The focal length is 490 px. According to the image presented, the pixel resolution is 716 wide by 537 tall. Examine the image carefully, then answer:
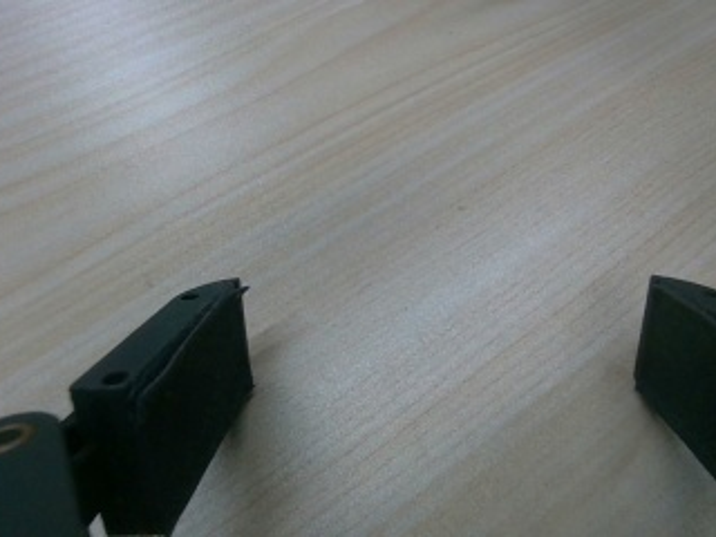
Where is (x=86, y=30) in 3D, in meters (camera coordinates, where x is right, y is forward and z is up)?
(-0.088, 0.165, 0.078)

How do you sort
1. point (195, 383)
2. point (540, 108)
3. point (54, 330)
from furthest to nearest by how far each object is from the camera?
point (540, 108) > point (54, 330) > point (195, 383)

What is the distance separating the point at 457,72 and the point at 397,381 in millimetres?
97

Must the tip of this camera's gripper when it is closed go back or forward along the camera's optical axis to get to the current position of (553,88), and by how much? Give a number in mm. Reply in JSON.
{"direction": "forward", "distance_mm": 29}

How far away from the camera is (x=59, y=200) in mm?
130

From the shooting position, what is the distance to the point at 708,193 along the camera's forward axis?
118 mm

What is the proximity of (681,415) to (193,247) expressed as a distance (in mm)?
107

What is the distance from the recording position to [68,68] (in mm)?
156

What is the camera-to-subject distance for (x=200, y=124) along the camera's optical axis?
0.462 feet

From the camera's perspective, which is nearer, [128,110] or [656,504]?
[656,504]

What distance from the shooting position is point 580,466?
90mm

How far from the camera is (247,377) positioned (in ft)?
0.33

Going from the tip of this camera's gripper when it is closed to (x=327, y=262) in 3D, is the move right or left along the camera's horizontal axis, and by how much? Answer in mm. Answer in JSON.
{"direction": "left", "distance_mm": 28}

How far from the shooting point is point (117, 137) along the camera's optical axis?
0.14 m

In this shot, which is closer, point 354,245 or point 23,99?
point 354,245

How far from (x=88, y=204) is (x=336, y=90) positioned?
0.241ft

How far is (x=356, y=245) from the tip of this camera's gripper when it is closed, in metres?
0.03

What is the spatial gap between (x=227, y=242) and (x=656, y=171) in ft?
0.37

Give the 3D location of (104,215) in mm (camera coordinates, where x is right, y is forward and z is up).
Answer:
(-63, 127, 13)

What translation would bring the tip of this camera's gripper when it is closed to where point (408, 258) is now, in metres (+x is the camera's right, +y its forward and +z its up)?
(-0.009, 0.004, 0.009)

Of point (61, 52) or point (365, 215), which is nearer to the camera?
point (365, 215)

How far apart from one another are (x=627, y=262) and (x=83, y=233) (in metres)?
0.13

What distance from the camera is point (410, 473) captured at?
0.303ft

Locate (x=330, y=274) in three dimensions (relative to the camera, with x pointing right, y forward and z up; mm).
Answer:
(-6, 115, -1)

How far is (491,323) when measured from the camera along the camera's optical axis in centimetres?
10.6

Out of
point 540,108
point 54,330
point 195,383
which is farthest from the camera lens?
point 540,108

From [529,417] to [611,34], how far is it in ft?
0.42
